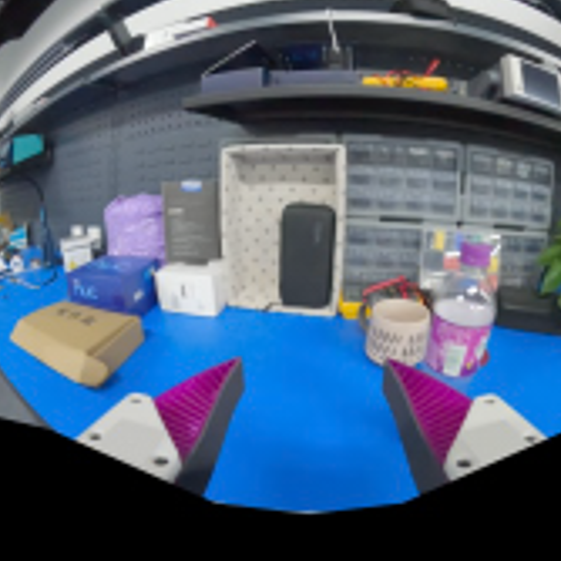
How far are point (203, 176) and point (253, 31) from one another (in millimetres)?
464

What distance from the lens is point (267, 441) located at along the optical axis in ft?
1.02

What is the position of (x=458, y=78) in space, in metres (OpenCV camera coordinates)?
(0.480, -0.544, 0.549)

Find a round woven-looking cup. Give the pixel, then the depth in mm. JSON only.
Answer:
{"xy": [398, 327], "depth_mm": 391}

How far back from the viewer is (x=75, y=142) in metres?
0.94

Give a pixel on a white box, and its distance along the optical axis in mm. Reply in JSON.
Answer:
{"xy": [189, 290], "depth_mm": 611}

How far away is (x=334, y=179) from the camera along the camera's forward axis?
590 millimetres

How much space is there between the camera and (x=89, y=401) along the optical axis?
0.34m

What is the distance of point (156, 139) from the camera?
2.773ft

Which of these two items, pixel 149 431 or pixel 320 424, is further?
pixel 320 424

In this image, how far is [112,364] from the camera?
0.41 metres

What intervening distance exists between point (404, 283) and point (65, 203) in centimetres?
141.4

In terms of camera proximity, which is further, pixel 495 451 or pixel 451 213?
pixel 451 213

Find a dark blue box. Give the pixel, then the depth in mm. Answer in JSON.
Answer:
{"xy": [112, 283], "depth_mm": 527}

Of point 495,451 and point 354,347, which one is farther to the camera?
point 354,347

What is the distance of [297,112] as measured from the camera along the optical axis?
638 millimetres

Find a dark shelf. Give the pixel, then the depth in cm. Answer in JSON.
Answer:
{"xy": [354, 95], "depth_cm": 42.5}

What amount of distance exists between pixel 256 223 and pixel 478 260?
526 millimetres

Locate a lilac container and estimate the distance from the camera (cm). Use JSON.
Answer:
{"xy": [139, 223], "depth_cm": 67.2}

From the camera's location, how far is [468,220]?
553 mm

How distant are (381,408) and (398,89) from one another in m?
0.50

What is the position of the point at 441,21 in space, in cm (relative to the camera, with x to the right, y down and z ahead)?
(33.7, -55.4, 36.5)

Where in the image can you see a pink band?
[461,334]
